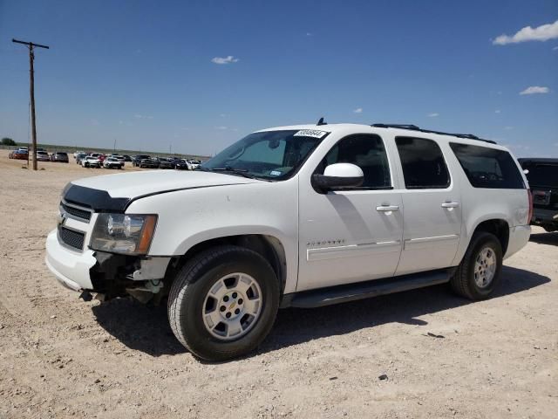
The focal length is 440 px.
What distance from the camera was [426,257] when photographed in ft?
15.3

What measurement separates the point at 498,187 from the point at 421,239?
1728 millimetres

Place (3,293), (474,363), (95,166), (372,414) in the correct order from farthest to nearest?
(95,166) → (3,293) → (474,363) → (372,414)

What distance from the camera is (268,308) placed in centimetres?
355

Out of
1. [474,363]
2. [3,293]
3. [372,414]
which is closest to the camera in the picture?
[372,414]

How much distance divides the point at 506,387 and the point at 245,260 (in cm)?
212

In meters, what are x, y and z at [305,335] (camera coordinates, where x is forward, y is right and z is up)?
(4.02, 0.24, -1.14)

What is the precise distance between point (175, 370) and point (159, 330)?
746 mm

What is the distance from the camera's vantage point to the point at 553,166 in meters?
10.9

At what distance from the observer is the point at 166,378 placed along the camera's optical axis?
3080mm

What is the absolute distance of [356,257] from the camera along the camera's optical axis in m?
4.02

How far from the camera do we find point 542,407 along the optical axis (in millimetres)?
2979

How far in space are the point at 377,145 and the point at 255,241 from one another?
1.62m

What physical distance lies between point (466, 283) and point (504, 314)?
0.52 metres

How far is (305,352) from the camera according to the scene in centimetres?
366

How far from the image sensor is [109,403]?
2727 mm

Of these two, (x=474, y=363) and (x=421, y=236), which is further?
(x=421, y=236)

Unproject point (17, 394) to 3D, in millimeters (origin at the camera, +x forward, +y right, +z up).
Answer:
(2740, -1610, -1137)

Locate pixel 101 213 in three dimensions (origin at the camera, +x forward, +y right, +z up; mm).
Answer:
(3100, -1238, -27)

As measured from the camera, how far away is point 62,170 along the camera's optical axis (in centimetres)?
3675

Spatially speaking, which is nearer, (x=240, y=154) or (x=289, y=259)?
(x=289, y=259)

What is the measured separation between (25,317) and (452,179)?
446 cm

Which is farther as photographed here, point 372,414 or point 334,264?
point 334,264
